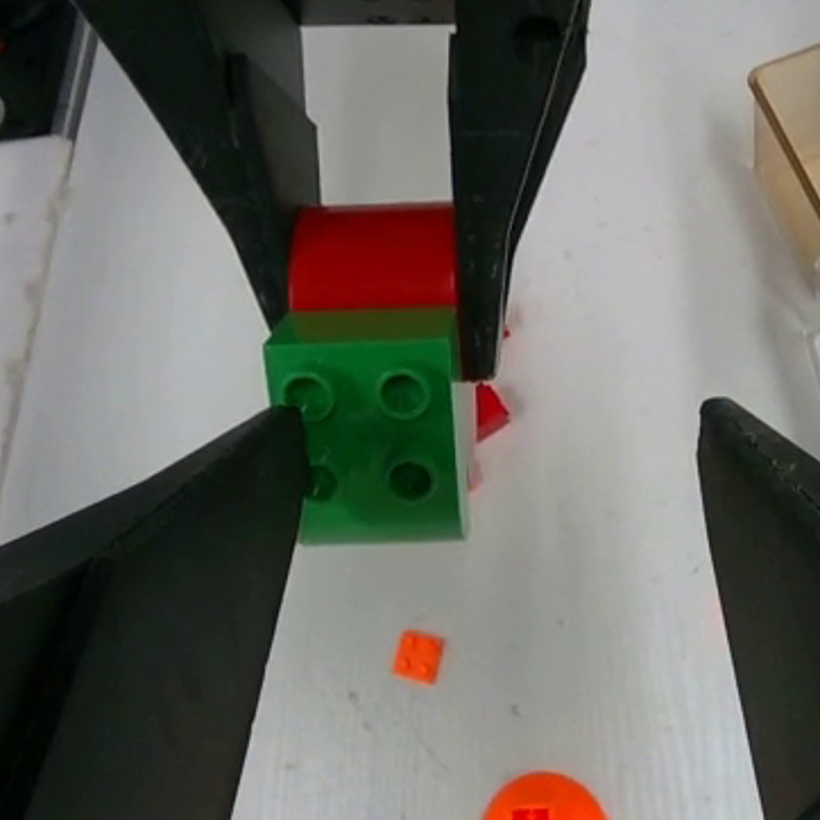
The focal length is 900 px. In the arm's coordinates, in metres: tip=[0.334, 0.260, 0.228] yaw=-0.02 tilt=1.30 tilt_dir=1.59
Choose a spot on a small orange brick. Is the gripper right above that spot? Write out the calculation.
Small orange brick: at (420, 653)
Where the gripper would land: (606, 583)
Error right in the image ~ -0.072 m
Error up in the image ~ -0.023 m
Image right, in the arm's axes = (cos(yaw), sin(yaw)) = (cos(-0.02), sin(-0.02)) = (1.000, -0.020)
Image up, in the arm's axes = (-sin(yaw), cos(yaw)) = (0.020, 1.000)
Move = error right * image right + error up * image up = -0.072 * (1.000, -0.020) + (-0.023) * (0.020, 1.000) = (-0.072, -0.022) m
New position = tip + move = (0.334, 0.260) + (-0.072, -0.022) = (0.262, 0.238) m
Length of the move = sqrt((-0.072)**2 + (-0.022)**2) = 0.075 m
Lined up (within 0.02 m)? 0.075 >= 0.02, so no
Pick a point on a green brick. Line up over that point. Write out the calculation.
Green brick: at (370, 377)
Where the gripper would land: (606, 583)
Error right in the image ~ -0.021 m
Error up in the image ~ 0.009 m
Image right, in the arm's axes = (cos(yaw), sin(yaw)) = (cos(-0.02), sin(-0.02)) = (1.000, -0.020)
Image up, in the arm's axes = (-sin(yaw), cos(yaw)) = (0.020, 1.000)
Move = error right * image right + error up * image up = -0.021 * (1.000, -0.020) + 0.009 * (0.020, 1.000) = (-0.021, 0.009) m
New position = tip + move = (0.334, 0.260) + (-0.021, 0.009) = (0.313, 0.269) m
Length of the move = sqrt((-0.021)**2 + 0.009**2) = 0.023 m
Lined up to begin with (within 0.02 m)? 0.023 >= 0.02, so no
